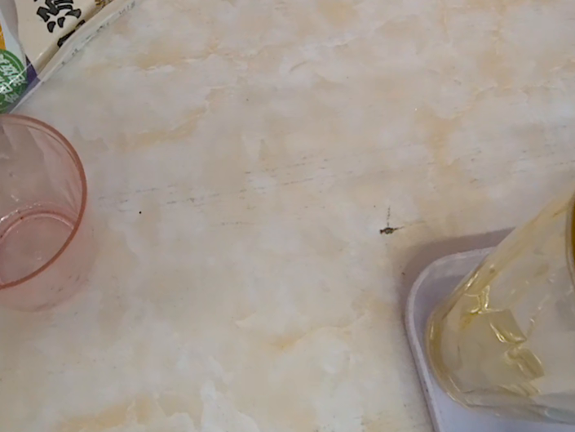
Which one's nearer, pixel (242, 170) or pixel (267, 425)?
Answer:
Pixel (267, 425)
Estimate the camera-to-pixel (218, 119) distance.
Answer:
32.9 cm
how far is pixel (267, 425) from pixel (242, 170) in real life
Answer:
13.2 cm
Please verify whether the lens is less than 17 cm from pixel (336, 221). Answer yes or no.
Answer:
No
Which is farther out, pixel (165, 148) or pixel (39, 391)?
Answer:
Pixel (165, 148)
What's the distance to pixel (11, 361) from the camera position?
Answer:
26.1 cm
